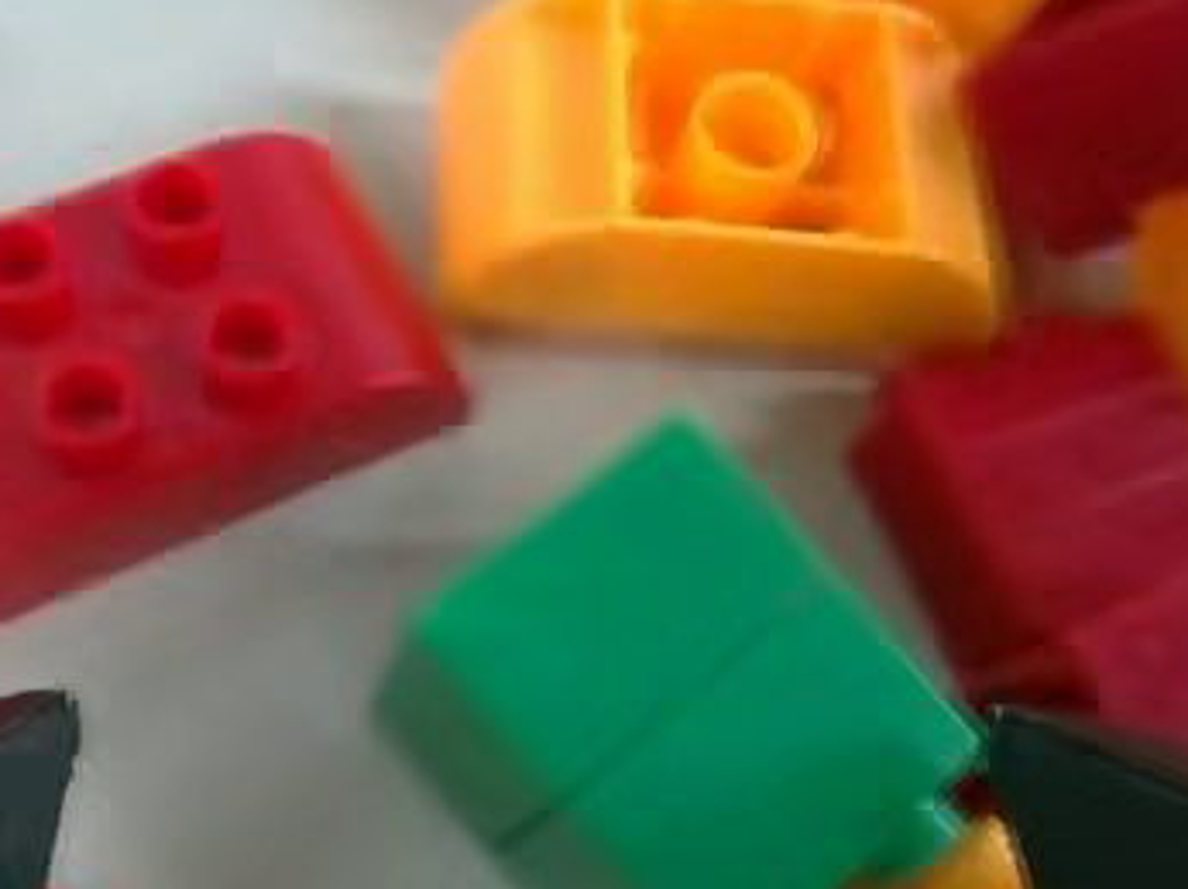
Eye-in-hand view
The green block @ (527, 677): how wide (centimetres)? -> 1.8 cm.
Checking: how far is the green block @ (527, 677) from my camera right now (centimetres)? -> 10.6 cm.
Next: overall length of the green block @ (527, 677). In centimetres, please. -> 3.8 cm.
